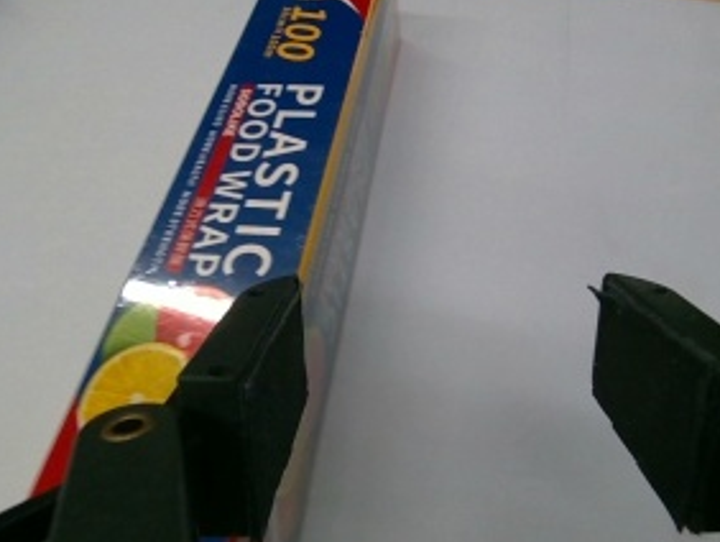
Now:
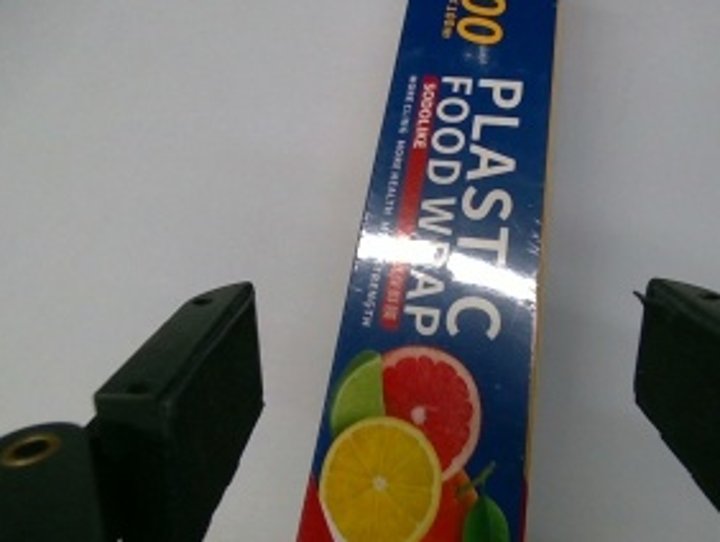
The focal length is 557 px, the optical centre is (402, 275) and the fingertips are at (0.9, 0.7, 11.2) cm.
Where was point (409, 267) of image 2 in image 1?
[200, 224]
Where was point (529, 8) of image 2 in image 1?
[339, 35]
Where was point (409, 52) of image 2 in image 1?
[235, 68]
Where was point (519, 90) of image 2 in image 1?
[320, 91]
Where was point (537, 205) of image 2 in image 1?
[319, 173]
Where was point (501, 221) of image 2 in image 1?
[286, 186]
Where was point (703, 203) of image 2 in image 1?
[516, 199]
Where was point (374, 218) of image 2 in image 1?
[178, 188]
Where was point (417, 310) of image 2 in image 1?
[200, 257]
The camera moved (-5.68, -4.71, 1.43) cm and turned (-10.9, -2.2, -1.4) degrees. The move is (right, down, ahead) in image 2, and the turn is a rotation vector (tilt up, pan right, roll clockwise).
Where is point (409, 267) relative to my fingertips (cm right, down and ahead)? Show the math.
Match in image 1: (200, 224)
Lens distortion: small
With the camera's turn undone = (200, 224) rotated by (10.9, 2.2, 1.4) degrees = (220, 110)
Parallax in x = 220 - 409 = -189 px
Pixels from centre = 220 - 402 = -182 px
Depth = (focal length * move right - pixels from centre * move ahead) / parallax = (557 * (-5.68) - (-182) * 1.43) / (-189) = (-3163.76 - (-260.26)) / (-189) = -2903.5 / (-189) = 15.4 cm
Right of the camera = (x - centre x) * depth / focal length = (409 - 402) * 15.4 / 557 = 0.2 cm
Down from the camera = (y - centre y) * depth / focal length = (267 - 275) * 15.4 / 557 = -0.2 cm
Offset = (right, down, depth) - fingertips = (0.2, -0.2, 15.4) - (0.9, 0.7, 11.2) = (-0.7, -0.9, 4.2) cm
Would closing now pinch that exact spot? no
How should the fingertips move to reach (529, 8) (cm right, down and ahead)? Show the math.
Match in image 1: (339, 35)
Lens distortion: small
With the camera's turn undone = (339, 35) rotated by (10.9, 2.2, 1.4) degrees = (363, -104)
Parallax in x = 363 - 529 = -166 px
Pixels from centre = 363 - 402 = -39 px
Depth = (focal length * move right - pixels from centre * move ahead) / parallax = (557 * (-5.68) - (-39) * 1.43) / (-166) = (-3163.76 - (-55.77)) / (-166) = -3107.99 / (-166) = 18.7 cm
Right of the camera = (x - centre x) * depth / focal length = (529 - 402) * 18.7 / 557 = 4.3 cm
Down from the camera = (y - centre y) * depth / focal length = (8 - 275) * 18.7 / 557 = -9.0 cm
Offset = (right, down, depth) - fingertips = (4.3, -9.0, 18.7) - (0.9, 0.7, 11.2) = (3.4, -9.7, 7.5) cm
Would closing now pinch that exact spot? no
